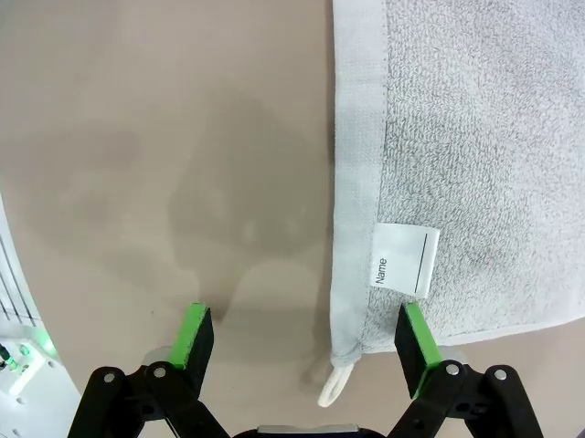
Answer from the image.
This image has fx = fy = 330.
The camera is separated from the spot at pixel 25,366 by 308 millimetres.
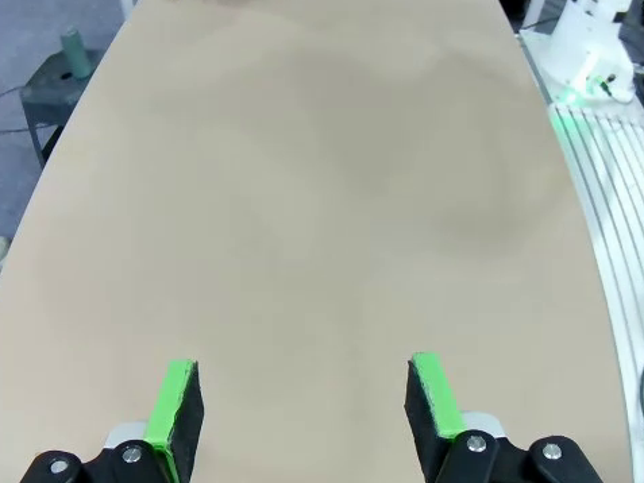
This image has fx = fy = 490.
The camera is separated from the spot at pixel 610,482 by 332 millimetres.
